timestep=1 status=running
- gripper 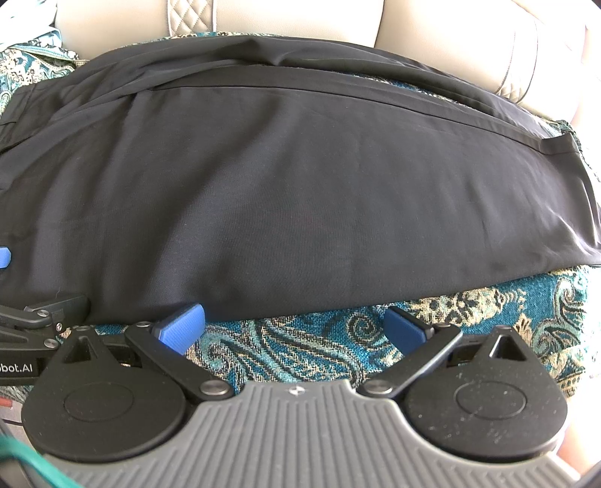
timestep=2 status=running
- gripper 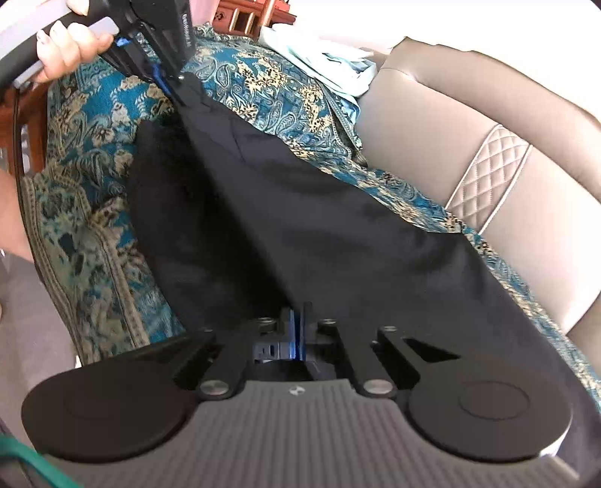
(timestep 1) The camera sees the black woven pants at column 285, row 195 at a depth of 0.22 m.
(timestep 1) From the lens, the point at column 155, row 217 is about 0.20 m away.
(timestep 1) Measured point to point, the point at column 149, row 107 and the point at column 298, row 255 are 0.22 m apart.
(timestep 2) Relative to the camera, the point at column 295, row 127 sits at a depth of 0.48 m.
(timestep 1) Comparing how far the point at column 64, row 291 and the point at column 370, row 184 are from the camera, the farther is the point at column 370, row 184.
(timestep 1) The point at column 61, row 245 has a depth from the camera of 0.17 m.
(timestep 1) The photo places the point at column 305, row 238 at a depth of 0.21 m.
